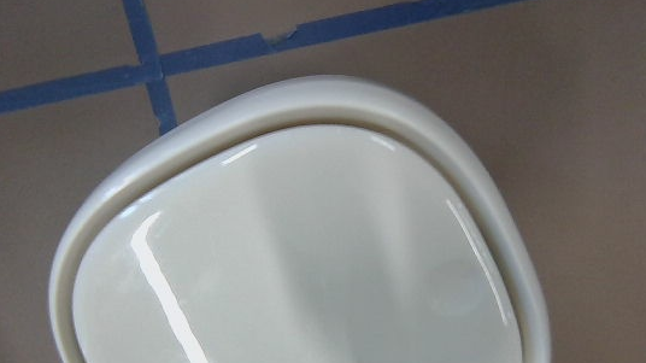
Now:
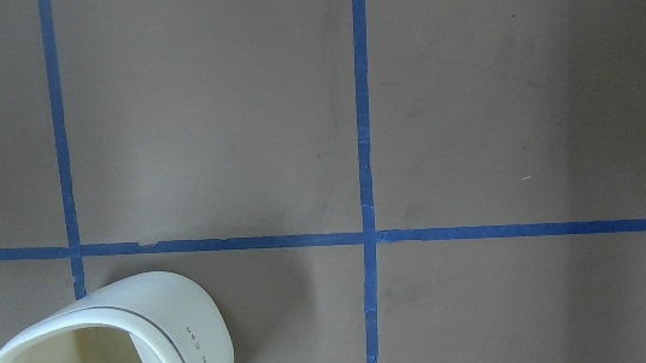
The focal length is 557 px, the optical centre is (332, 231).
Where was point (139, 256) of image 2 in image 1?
[265, 59]
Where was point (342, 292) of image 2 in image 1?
[637, 70]
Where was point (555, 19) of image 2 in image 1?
out of view
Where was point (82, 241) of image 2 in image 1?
[161, 49]
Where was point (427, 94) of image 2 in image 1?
out of view
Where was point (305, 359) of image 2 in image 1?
[570, 204]
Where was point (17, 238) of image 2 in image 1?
[48, 61]
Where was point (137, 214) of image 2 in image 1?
out of view
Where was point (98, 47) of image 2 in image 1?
out of view
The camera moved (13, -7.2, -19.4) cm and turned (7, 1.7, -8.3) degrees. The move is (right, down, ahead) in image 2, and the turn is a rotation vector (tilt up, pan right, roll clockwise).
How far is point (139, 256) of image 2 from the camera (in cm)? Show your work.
In image 1: (265, 59)
Lens distortion: small
Corrected for the turn = (265, 59) rotated by (-7, -1.7, 8.3) degrees = (271, 122)
Disparity in y = 122 - 256 = -134 px
Pixels from centre = 122 - 231 = -109 px
Depth = (focal length * move down - pixels from centre * move ahead) / disparity = (557 * (-7.2) - (-109) * (-19.4)) / (-134) = (-4010.4 - 2114.6) / (-134) = -6125 / (-134) = 45.7 cm
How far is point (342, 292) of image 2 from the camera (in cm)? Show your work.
In image 1: (637, 70)
Lens distortion: small
Corrected for the turn = (637, 70) rotated by (-7, -1.7, 8.3) degrees = (624, 186)
Disparity in x = 624 - 342 = 282 px
Pixels from centre = 624 - 332 = 292 px
Depth = (focal length * move right - pixels from centre * move ahead) / disparity = (557 * 13 - 292 * (-19.4)) / 282 = (7241 - (-5664.8)) / 282 = 12905.8 / 282 = 45.8 cm
